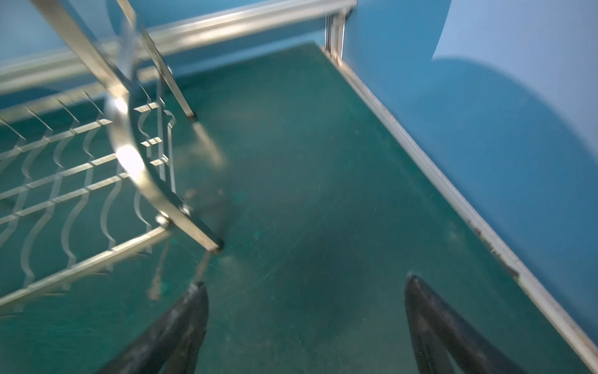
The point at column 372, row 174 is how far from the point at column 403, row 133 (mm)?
around 96 mm
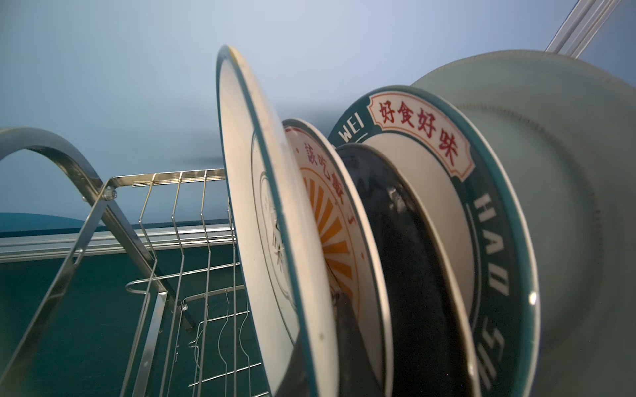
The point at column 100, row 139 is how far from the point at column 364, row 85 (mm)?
around 425 mm
